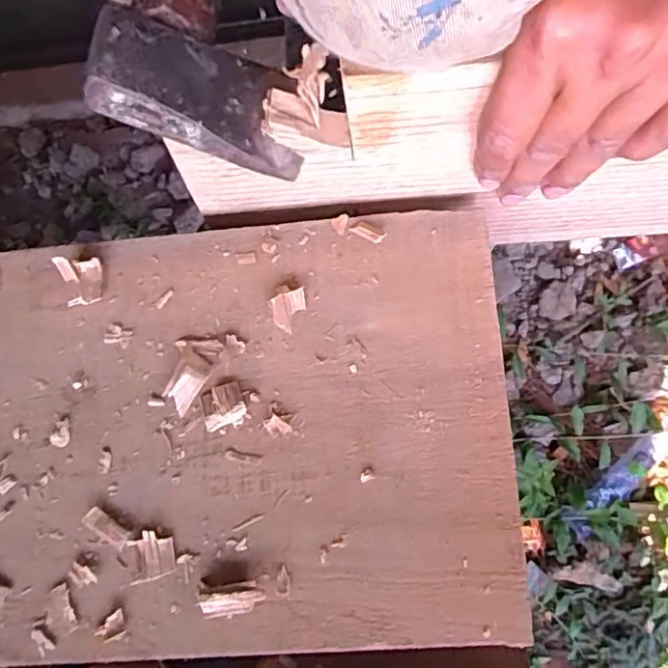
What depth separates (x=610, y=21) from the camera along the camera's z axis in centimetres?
19.4

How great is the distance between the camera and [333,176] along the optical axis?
0.290 metres

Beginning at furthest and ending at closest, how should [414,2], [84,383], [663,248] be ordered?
[663,248], [84,383], [414,2]

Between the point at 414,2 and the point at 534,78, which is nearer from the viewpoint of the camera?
the point at 414,2

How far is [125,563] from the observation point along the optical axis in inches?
9.86

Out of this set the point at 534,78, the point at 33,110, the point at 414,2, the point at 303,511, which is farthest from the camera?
the point at 33,110

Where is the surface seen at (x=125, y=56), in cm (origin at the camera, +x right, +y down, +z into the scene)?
(-8.2, -10.9, 23.5)

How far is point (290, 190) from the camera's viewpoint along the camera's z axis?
30.0 centimetres

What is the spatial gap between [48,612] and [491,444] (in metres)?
0.196

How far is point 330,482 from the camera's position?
254 millimetres

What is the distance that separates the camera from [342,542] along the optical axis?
0.244 meters

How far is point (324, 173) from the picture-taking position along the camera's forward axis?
288 mm

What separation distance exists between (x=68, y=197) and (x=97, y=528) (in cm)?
152.6

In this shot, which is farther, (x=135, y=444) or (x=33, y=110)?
(x=33, y=110)

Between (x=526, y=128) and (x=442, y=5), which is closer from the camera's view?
(x=442, y=5)

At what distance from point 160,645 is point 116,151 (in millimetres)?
1523

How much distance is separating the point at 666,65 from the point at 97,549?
28.5cm

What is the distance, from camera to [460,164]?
0.929 ft

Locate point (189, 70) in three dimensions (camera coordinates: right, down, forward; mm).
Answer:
(-60, -110, 249)

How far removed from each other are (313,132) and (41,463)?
194 millimetres

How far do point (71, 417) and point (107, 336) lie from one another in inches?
1.62

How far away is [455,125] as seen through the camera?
25.7 centimetres

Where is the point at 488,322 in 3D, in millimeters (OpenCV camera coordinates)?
(71, -5, 273)
